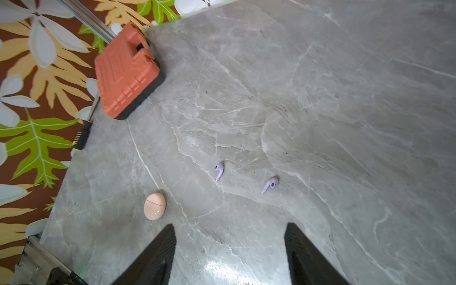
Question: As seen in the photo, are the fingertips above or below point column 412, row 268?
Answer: above

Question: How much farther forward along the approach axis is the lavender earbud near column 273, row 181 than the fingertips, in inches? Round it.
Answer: 6

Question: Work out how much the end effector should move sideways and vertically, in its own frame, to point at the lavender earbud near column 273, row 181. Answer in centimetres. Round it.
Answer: 7 right, then 8 down

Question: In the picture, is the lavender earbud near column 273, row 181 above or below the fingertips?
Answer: above

